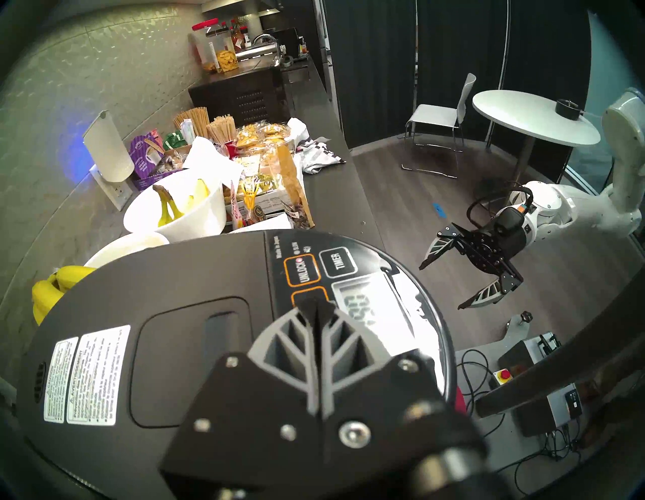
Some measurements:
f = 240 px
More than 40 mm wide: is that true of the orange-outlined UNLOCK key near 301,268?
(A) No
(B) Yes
A
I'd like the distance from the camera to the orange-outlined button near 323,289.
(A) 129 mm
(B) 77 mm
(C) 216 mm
A
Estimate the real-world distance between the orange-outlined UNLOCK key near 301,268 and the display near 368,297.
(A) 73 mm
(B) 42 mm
B
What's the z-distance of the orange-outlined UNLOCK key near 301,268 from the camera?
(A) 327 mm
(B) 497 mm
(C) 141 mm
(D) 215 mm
C
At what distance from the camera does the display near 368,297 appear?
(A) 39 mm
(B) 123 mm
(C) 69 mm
B
